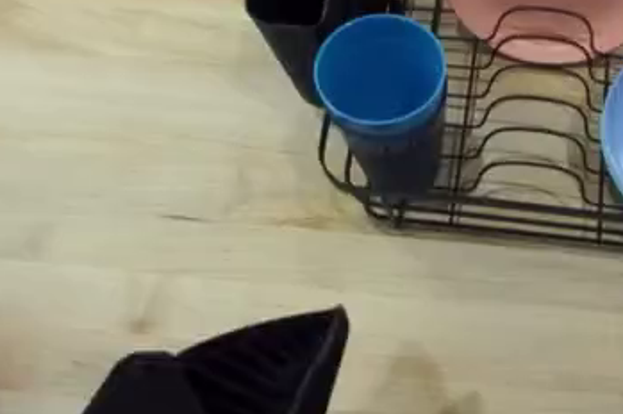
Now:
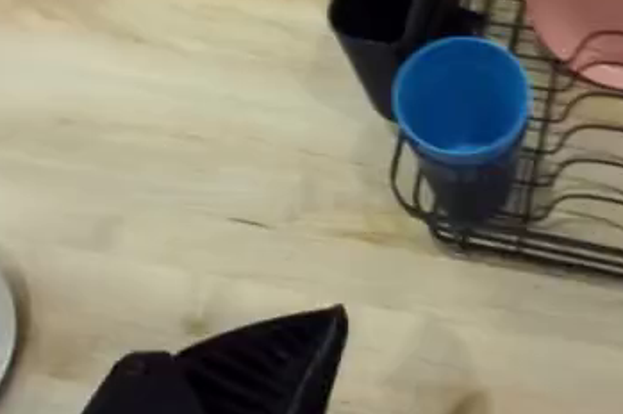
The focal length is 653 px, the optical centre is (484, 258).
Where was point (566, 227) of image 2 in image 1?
[496, 196]
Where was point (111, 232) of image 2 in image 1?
[43, 240]
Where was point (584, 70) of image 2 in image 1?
[502, 46]
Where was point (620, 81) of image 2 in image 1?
[537, 55]
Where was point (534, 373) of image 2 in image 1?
[479, 337]
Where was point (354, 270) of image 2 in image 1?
[294, 255]
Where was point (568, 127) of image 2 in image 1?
[491, 101]
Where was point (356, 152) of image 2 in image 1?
[285, 141]
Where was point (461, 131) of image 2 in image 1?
[387, 109]
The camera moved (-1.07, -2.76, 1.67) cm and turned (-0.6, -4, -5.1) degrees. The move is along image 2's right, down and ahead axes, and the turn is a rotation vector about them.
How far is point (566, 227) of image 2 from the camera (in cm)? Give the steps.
Match in image 1: (496, 196)
Lens distortion: small
Without the rotation = (496, 196) rotated by (0.6, 4, 5.1) degrees = (548, 192)
Parallax in y = 192 - 227 = -35 px
Pixels from centre = 192 - 258 = -66 px
Depth = (focal length * move down - pixels from centre * move ahead) / parallax = (653 * (-2.76) - (-66) * 1.67) / (-35) = (-1802.28 - (-110.22)) / (-35) = -1692.06 / (-35) = 48.3 cm
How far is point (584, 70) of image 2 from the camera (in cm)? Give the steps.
Match in image 1: (502, 46)
Lens distortion: small
Without the rotation = (502, 46) rotated by (0.6, 4, 5.1) degrees = (567, 42)
Parallax in y = 42 - 70 = -28 px
Pixels from centre = 42 - 258 = -216 px
Depth = (focal length * move down - pixels from centre * move ahead) / parallax = (653 * (-2.76) - (-216) * 1.67) / (-28) = (-1802.28 - (-360.72)) / (-28) = -1441.56 / (-28) = 51.5 cm
